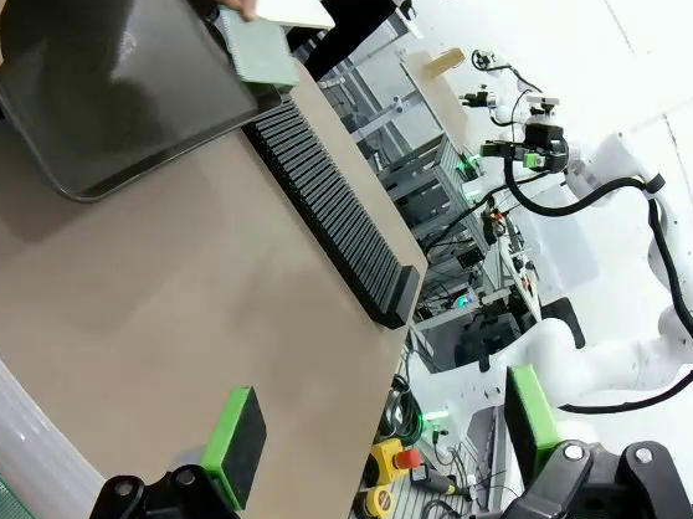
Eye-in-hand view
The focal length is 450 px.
point 314,322 range from camera (cm) ... 63.5
depth of point 70,379 (cm) ... 31.3
depth order point 688,460 vs point 539,510 - farther ... point 688,460
distance from camera to point 672,270 (cm) ... 69.9
point 277,201 depth beyond point 159,330 (cm) ... 26.6
